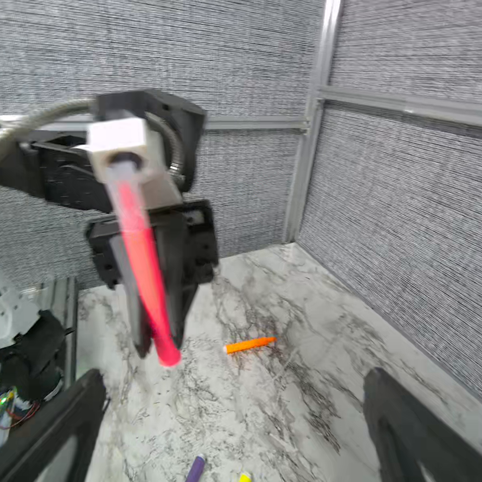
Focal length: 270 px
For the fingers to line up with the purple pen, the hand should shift 0.060 m to the left.
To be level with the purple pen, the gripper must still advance 0.149 m.
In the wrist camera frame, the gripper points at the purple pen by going down.
